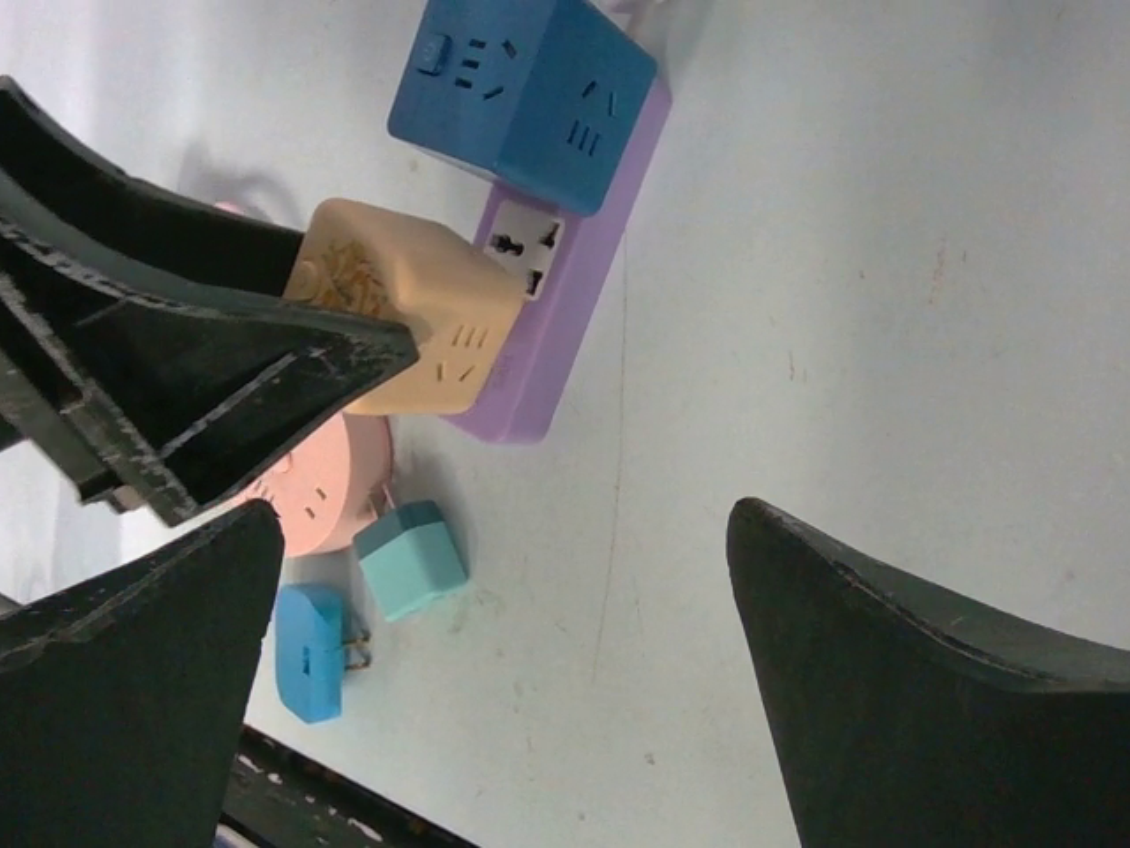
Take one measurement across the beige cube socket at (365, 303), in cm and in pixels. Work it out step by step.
Physical size ≈ 7.3 cm
Edge pixels: (295, 269), (491, 365)
Apparent size = √((491 − 295)² + (365 − 269)²) = 218 px
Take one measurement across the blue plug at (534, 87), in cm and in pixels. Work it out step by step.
Physical size ≈ 8.1 cm
Edge pixels: (415, 38), (633, 129)
Apparent size = √((633 − 415)² + (129 − 38)²) = 236 px
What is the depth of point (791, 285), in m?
0.274
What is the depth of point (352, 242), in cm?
23.9
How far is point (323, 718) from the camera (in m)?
0.378
